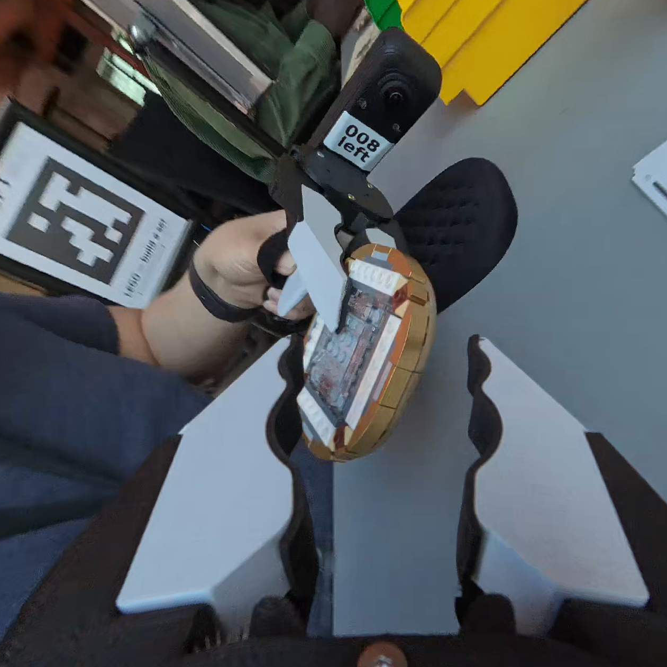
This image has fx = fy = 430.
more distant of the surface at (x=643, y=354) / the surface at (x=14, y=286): The surface at (x=14, y=286)
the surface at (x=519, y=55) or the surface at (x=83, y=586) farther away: The surface at (x=519, y=55)
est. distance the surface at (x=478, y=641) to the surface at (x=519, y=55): 42.9 centimeters
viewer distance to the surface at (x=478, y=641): 4.7 centimeters
